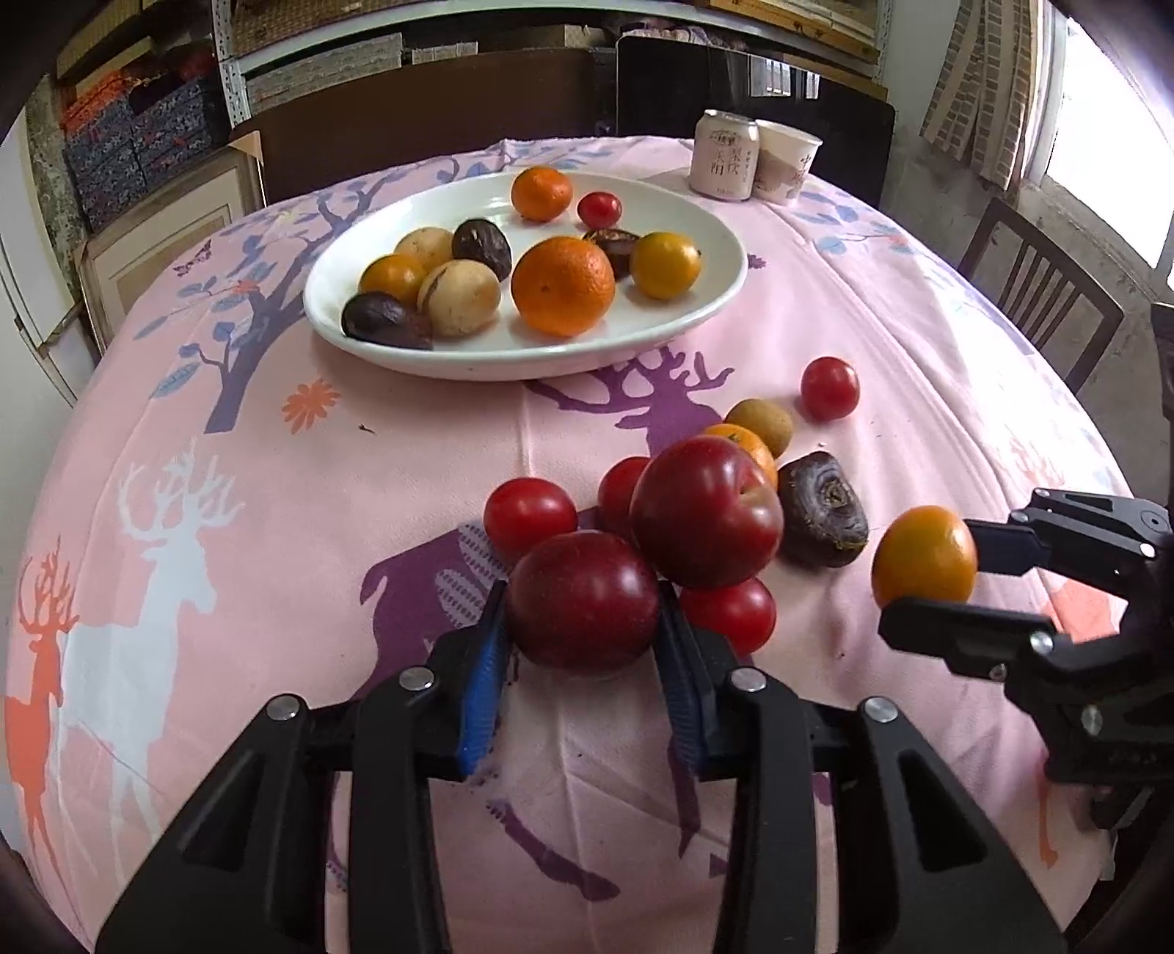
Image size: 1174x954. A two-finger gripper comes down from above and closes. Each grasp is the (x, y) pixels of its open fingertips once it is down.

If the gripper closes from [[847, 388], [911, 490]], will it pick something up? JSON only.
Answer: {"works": false, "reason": "slips"}

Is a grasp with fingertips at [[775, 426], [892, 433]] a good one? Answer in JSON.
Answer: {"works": false, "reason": "slips"}

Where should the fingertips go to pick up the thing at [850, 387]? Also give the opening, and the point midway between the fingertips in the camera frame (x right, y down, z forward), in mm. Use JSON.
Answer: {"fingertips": [[780, 371], [868, 429]], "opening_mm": 53, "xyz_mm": [118, -41, 193]}

